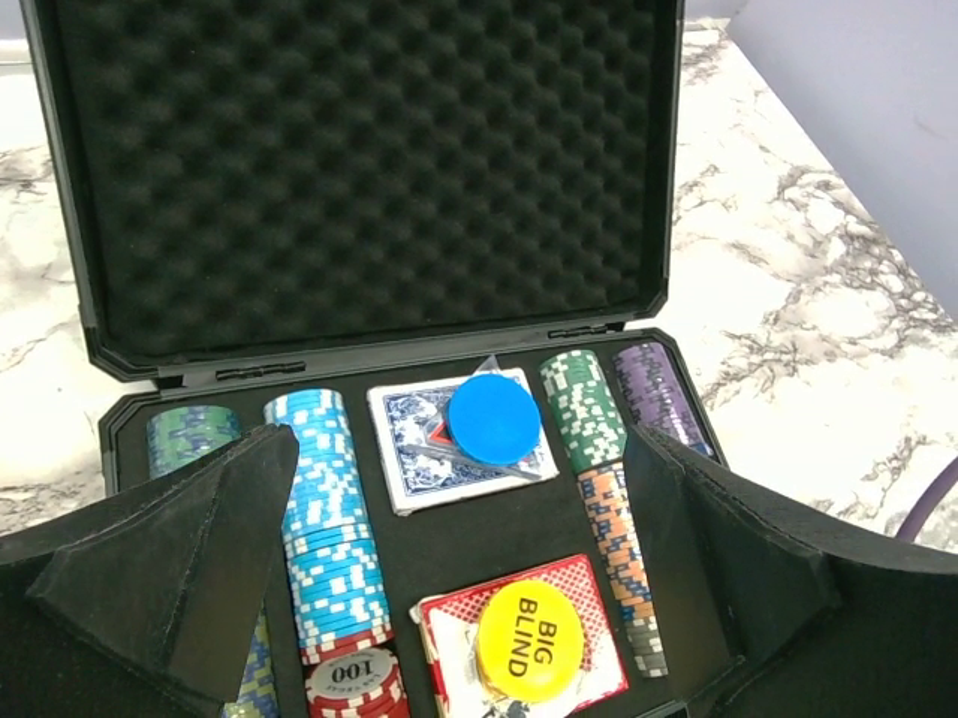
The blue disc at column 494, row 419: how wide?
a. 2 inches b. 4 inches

a

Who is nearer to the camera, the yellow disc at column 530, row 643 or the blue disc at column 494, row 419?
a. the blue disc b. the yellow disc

b

